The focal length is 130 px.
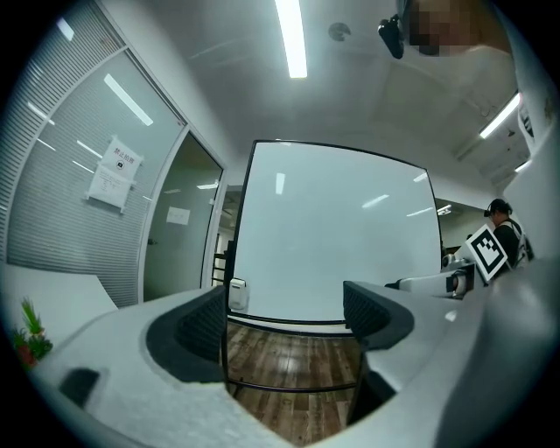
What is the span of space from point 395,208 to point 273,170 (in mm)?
654

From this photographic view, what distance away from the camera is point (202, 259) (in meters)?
1.68

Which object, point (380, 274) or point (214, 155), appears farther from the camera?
point (214, 155)

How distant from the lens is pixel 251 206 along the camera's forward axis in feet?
1.91

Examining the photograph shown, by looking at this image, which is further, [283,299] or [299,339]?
[299,339]

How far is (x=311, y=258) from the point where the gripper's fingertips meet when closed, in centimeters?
44.0

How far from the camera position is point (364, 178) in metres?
0.59

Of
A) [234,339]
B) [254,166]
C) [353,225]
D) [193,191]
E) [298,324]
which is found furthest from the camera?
[193,191]

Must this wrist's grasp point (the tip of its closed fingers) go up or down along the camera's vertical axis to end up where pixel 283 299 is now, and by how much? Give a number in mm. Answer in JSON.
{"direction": "down", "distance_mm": 258}

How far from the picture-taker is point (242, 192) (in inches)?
23.53

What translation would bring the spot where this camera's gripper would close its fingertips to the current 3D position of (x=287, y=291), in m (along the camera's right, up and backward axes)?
(0.013, -0.225, -0.390)

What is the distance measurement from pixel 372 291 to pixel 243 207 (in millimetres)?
579

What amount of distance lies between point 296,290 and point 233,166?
7.225 ft

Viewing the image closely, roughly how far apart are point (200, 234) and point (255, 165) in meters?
1.49

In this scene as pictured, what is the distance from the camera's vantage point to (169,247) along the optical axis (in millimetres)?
1182

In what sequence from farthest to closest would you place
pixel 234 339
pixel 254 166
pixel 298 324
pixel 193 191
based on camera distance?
pixel 193 191 → pixel 234 339 → pixel 254 166 → pixel 298 324

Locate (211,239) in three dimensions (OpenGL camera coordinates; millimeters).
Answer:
(-1013, -229, -1747)

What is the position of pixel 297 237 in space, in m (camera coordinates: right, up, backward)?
(0.062, -0.060, -0.546)

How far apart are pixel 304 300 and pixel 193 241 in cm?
162.8

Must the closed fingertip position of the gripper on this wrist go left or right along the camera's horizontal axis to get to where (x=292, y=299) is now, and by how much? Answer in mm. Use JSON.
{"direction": "right", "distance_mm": 34}

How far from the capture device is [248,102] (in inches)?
61.67

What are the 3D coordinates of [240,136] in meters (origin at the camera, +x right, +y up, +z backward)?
(-0.756, 1.571, -2.064)

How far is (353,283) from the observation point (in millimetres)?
75

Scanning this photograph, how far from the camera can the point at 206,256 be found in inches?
66.66

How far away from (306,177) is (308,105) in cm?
181.1

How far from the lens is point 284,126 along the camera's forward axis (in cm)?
191.2
